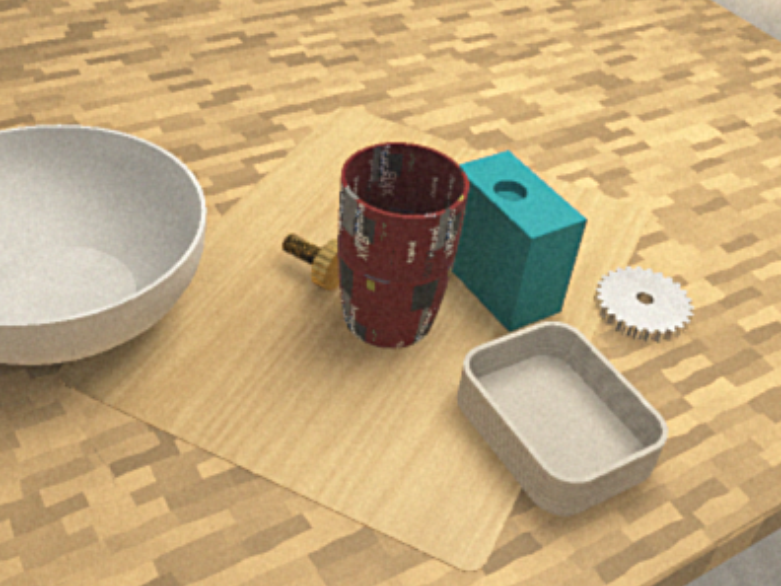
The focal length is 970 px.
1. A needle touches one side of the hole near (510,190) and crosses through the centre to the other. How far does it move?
about 1.9 centimetres
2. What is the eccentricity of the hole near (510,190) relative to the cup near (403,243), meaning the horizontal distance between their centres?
about 6.9 centimetres
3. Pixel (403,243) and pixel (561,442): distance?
about 12.7 centimetres
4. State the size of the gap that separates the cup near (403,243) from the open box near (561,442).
about 3.3 centimetres
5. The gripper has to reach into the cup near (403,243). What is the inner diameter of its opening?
about 5.9 centimetres
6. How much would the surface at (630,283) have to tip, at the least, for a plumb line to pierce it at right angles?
about 1°
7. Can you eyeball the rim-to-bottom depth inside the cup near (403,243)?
about 8.6 centimetres
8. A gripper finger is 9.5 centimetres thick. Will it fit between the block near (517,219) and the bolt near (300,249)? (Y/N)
N
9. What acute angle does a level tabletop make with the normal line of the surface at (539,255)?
about 0°
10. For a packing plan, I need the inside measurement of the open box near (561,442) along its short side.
about 6.6 centimetres
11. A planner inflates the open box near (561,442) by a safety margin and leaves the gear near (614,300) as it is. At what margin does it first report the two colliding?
about 4.1 centimetres
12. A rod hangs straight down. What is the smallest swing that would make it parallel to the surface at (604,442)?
about 90°
